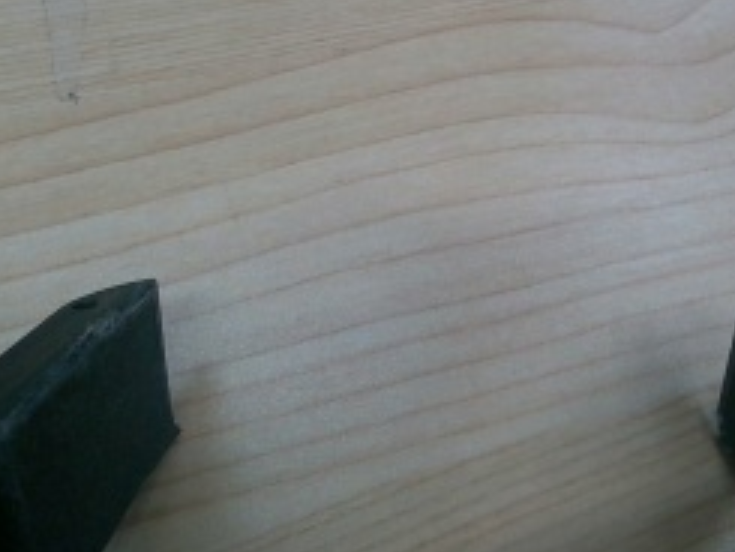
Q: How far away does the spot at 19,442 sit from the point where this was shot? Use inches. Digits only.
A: 2.3
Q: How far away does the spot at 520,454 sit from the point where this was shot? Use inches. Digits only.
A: 3.8
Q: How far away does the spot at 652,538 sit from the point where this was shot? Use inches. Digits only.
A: 3.6
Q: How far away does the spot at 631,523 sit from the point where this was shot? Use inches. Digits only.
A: 3.6
